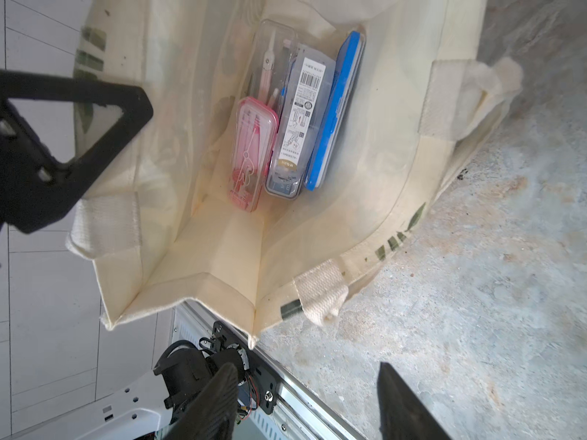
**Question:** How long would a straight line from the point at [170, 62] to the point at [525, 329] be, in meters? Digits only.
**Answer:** 0.36

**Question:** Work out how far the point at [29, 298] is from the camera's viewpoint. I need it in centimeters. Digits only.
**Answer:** 51

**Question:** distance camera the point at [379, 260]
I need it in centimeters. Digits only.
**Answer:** 18

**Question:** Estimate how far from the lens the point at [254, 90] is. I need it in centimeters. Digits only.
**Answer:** 33

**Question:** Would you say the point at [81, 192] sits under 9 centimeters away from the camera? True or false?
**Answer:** false

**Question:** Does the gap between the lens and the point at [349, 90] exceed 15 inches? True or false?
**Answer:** false

